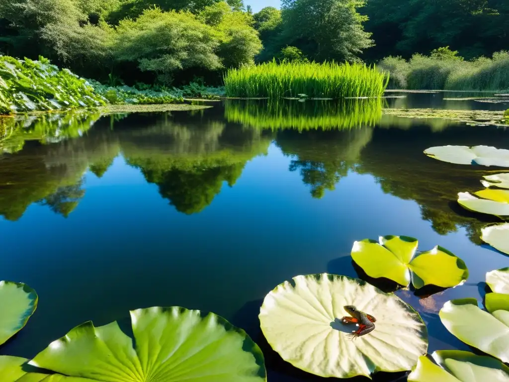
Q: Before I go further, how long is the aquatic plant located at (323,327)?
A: around 10.5 inches
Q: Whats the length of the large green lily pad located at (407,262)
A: Maybe 9.2 inches.
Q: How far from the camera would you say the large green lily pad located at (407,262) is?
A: 35.0 inches or so.
